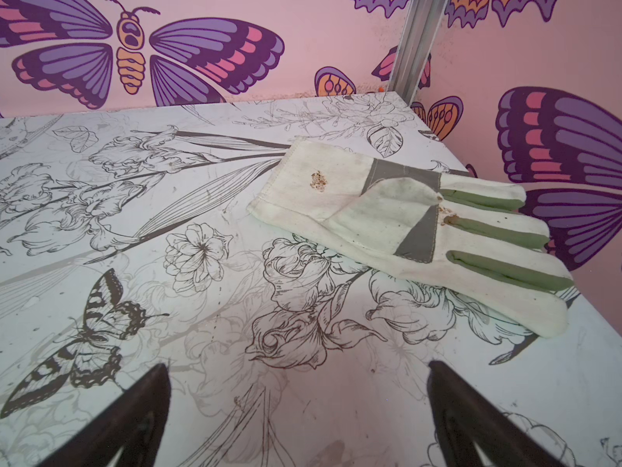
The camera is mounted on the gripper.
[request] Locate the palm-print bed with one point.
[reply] I can't see the palm-print bed here.
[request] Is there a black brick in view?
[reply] Nope.
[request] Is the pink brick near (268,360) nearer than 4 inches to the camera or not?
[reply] I don't see a pink brick.
